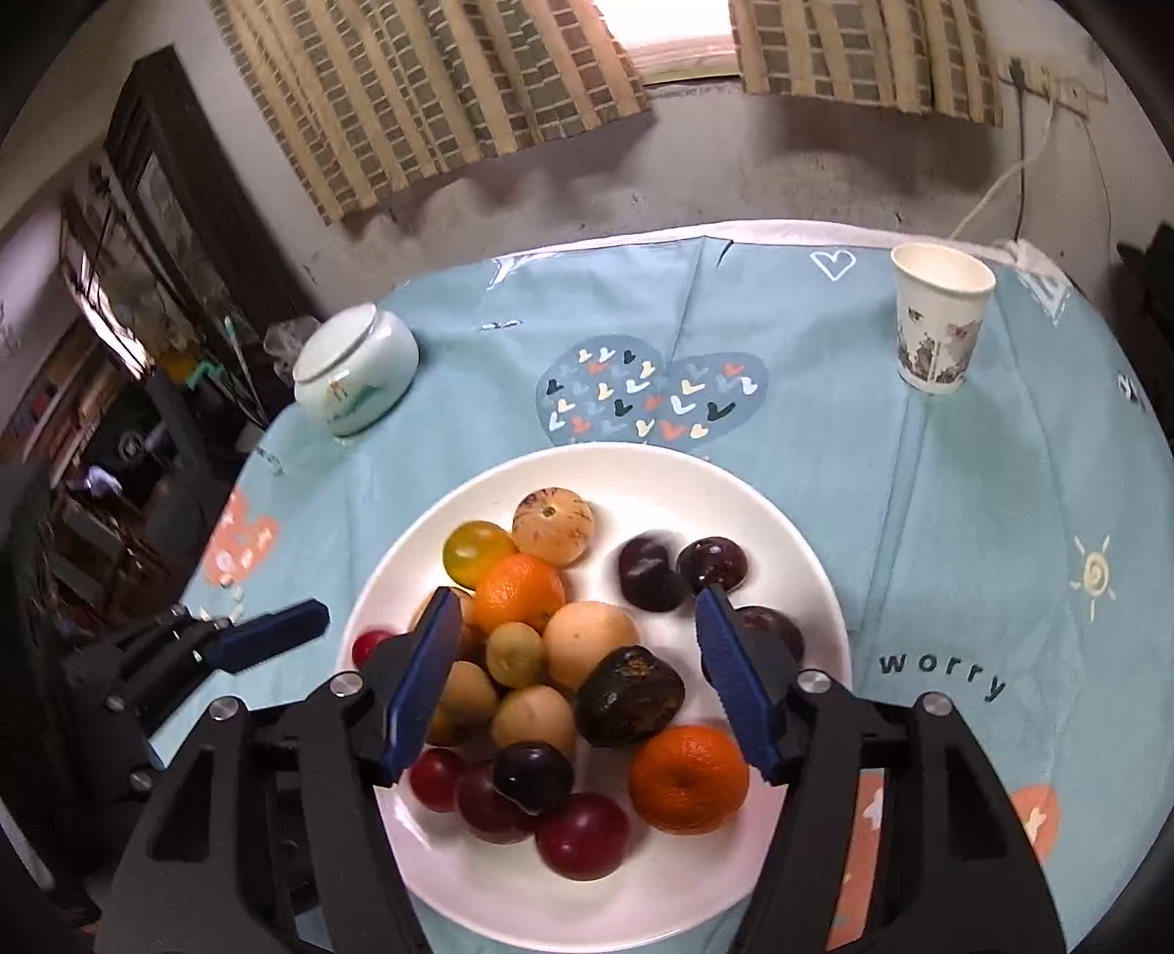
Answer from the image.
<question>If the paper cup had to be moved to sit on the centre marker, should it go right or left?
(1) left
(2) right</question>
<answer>1</answer>
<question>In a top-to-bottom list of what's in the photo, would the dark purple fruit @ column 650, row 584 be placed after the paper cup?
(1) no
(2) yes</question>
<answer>2</answer>
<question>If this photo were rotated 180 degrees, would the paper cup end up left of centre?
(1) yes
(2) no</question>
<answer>1</answer>
